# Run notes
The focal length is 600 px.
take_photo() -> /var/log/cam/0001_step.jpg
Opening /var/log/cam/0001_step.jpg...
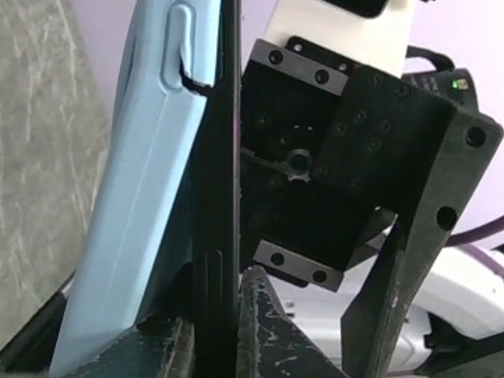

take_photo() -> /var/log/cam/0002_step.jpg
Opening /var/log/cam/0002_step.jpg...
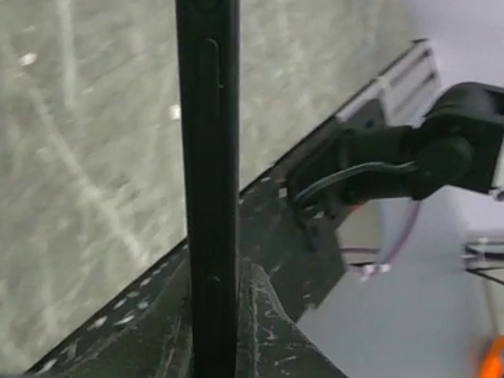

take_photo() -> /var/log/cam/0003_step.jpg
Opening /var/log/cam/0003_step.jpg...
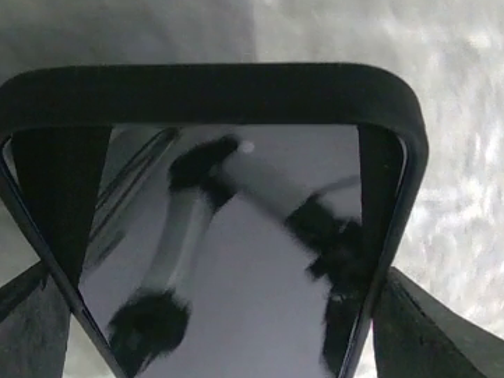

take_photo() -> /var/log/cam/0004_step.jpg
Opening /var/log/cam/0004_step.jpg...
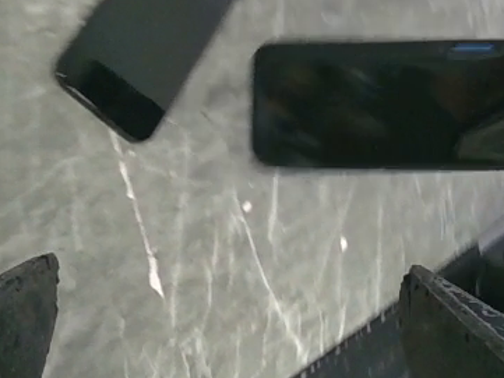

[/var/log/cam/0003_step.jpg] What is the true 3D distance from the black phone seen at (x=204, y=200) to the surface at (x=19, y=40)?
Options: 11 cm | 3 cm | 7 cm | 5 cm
5 cm
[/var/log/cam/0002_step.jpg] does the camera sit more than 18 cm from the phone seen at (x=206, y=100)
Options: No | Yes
No
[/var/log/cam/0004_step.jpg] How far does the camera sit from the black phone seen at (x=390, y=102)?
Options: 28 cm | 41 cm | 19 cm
28 cm
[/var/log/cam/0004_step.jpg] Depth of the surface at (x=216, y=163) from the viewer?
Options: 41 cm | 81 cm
41 cm
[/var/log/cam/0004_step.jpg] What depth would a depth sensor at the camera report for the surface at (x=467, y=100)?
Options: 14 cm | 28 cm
28 cm
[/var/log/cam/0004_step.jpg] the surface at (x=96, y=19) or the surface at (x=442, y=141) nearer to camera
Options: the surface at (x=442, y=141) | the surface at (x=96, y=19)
the surface at (x=442, y=141)
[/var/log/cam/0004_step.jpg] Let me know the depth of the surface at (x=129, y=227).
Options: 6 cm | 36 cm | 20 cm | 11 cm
36 cm
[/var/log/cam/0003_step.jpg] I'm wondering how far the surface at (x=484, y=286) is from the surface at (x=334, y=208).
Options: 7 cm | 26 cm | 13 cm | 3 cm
26 cm
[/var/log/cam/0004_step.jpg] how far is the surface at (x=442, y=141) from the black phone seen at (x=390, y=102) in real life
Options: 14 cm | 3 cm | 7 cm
3 cm
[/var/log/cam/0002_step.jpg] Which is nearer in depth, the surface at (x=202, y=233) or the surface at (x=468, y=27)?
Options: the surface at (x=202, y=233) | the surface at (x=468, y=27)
the surface at (x=202, y=233)
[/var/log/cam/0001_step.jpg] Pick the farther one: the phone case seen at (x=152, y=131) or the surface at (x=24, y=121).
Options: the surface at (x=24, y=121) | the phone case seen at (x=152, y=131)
the surface at (x=24, y=121)
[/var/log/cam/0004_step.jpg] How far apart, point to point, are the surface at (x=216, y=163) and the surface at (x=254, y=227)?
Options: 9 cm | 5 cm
5 cm
